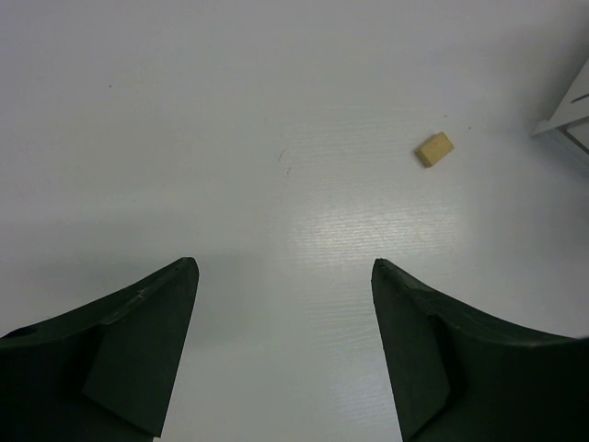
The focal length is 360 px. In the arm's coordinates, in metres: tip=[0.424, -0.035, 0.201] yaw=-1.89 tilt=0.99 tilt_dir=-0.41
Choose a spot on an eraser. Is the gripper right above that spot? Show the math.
Eraser: at (434, 148)
Where the gripper would land: (263, 262)
Error right in the image ≈ 0.171 m
Error up in the image ≈ 0.113 m
Image right, in the arm's axes = (cos(yaw), sin(yaw)) = (cos(-1.89), sin(-1.89)) = (-0.314, -0.949)
Image up, in the arm's axes = (-sin(yaw), cos(yaw)) = (0.949, -0.314)
Move = error right * image right + error up * image up = 0.171 * (-0.314, -0.949) + 0.113 * (0.949, -0.314) = (0.054, -0.198) m
Goal = tip + move = (0.424, -0.035) + (0.054, -0.198) = (0.478, -0.233) m
Distance to move = sqrt(0.054^2 + (-0.198)^2) = 0.205 m
Lined up (within 0.02 m)? 0.205 >= 0.02, so no
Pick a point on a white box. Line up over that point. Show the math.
White box: at (566, 114)
Where the gripper would land: (263, 262)
Error right in the image ≈ 0.301 m
Error up in the image ≈ 0.146 m
Image right, in the arm's axes = (cos(yaw), sin(yaw)) = (cos(-1.89), sin(-1.89)) = (-0.314, -0.949)
Image up, in the arm's axes = (-sin(yaw), cos(yaw)) = (0.949, -0.314)
Move = error right * image right + error up * image up = 0.301 * (-0.314, -0.949) + 0.146 * (0.949, -0.314) = (0.044, -0.331) m
Goal = tip + move = (0.424, -0.035) + (0.044, -0.331) = (0.468, -0.366) m
Distance to move = sqrt(0.044^2 + (-0.331)^2) = 0.334 m
Lined up to begin with (within 0.02 m)? 0.334 >= 0.02, so no
